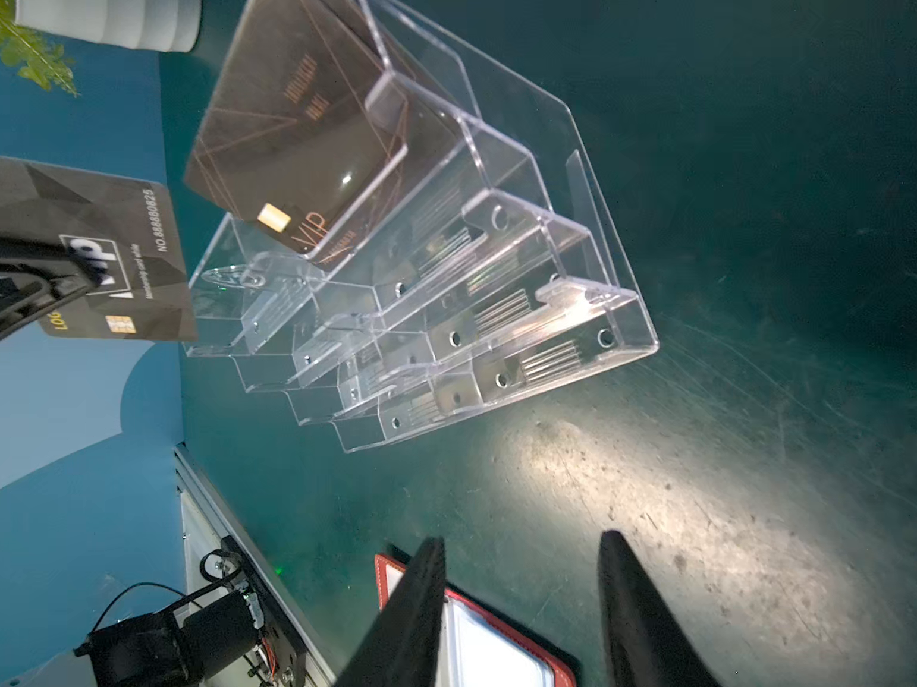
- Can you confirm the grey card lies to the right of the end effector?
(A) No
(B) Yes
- (A)
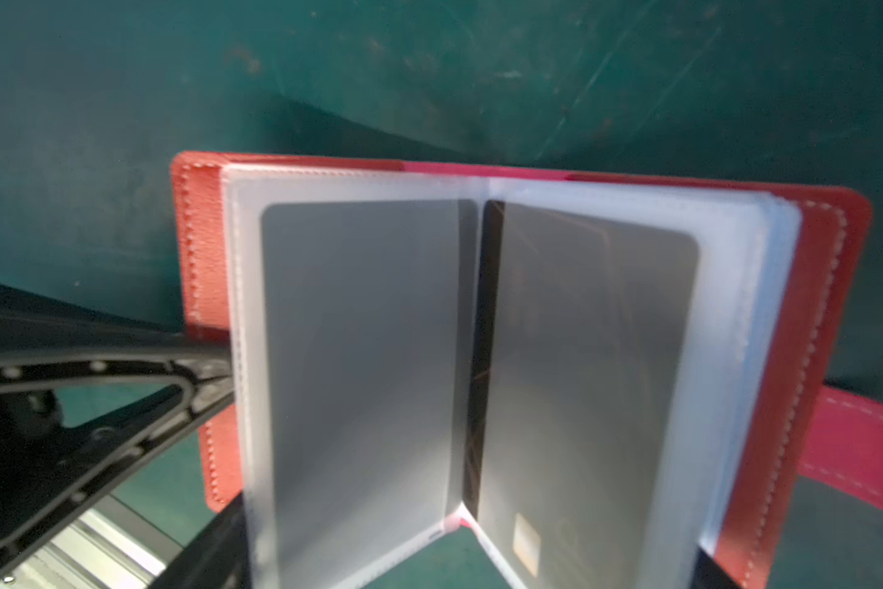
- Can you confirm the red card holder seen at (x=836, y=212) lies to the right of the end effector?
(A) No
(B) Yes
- (B)
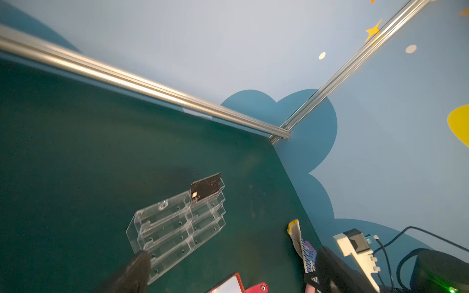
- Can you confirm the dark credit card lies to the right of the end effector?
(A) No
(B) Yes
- (A)
